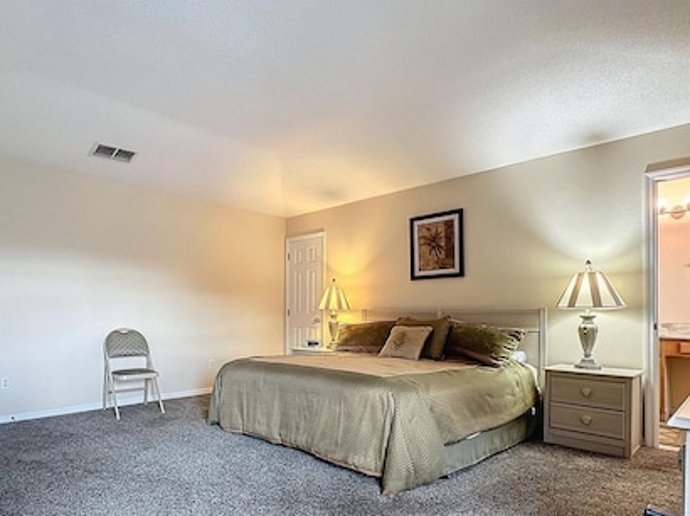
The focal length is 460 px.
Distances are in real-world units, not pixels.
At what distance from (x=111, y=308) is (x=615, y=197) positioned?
15.2 ft

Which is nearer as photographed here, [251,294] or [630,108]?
[630,108]

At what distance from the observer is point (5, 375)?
11.9 feet

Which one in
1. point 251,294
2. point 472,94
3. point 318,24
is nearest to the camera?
point 318,24

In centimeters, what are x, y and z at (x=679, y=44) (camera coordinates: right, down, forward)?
(183, -117, 309)

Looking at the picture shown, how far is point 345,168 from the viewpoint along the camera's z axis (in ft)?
16.2

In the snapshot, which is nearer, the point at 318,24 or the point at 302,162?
the point at 318,24

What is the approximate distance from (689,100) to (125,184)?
4.74m

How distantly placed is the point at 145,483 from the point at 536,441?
3001 mm

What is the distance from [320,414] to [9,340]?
2.99m

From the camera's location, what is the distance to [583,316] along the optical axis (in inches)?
158

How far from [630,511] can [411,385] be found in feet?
3.93

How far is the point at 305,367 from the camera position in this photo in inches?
130

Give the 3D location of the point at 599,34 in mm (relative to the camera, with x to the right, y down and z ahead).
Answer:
(1360, -1204, 2959)

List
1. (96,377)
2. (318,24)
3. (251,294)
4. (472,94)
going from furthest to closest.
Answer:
(251,294), (96,377), (472,94), (318,24)

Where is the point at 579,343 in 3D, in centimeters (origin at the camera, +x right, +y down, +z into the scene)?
(187, 73, 405)

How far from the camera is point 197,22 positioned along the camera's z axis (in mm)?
2593

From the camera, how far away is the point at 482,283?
15.1 feet

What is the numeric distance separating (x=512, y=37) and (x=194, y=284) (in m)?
3.91

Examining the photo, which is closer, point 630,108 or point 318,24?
point 318,24

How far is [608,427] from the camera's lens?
3430 millimetres

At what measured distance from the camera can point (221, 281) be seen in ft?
18.3

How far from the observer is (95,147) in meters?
3.99
